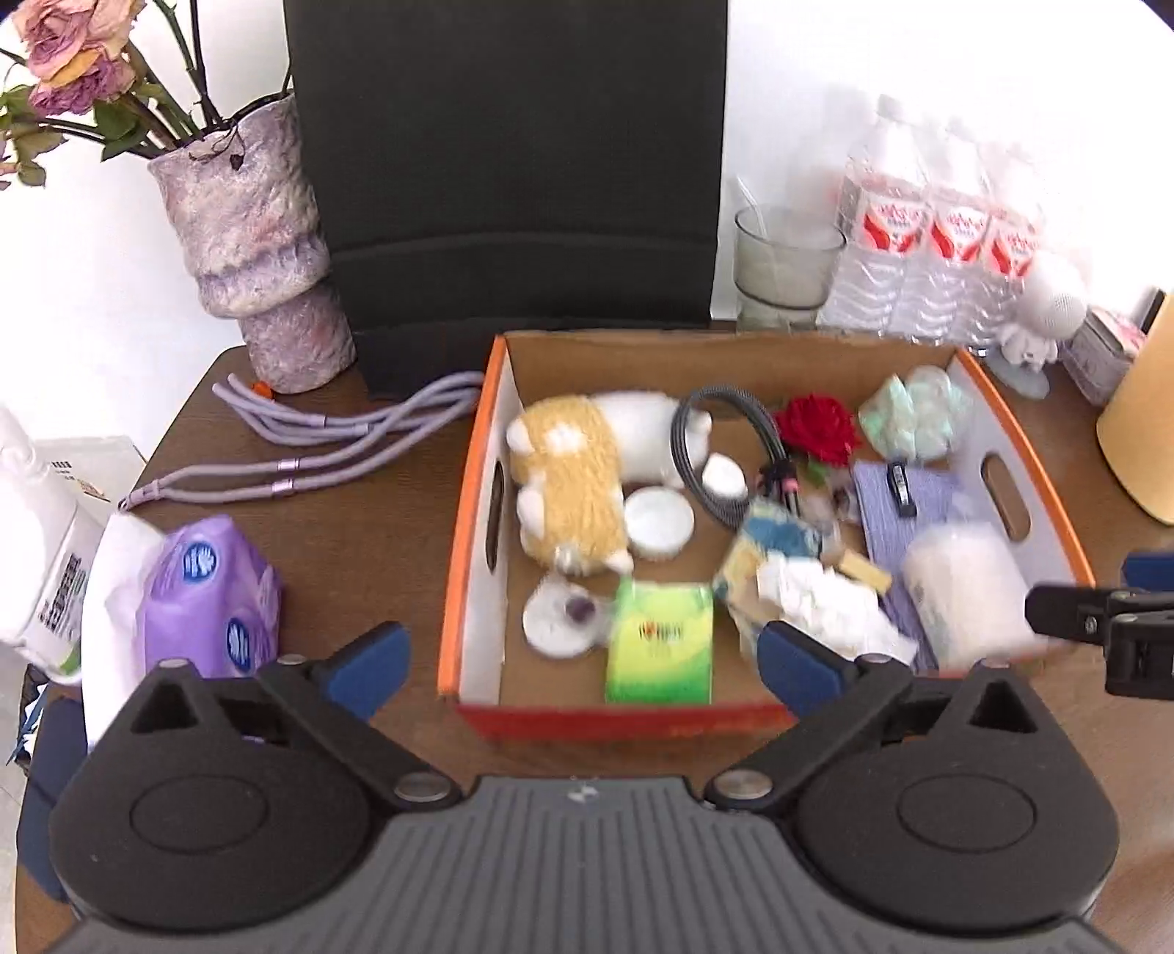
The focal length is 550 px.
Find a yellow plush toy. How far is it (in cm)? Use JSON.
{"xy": [564, 455], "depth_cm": 28.5}
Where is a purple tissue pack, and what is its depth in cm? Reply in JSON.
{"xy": [210, 607], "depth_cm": 21.6}
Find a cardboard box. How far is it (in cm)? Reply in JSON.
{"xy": [519, 680], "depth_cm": 26.3}
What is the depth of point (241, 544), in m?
0.256
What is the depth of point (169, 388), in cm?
54.7
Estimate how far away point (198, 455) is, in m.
0.381
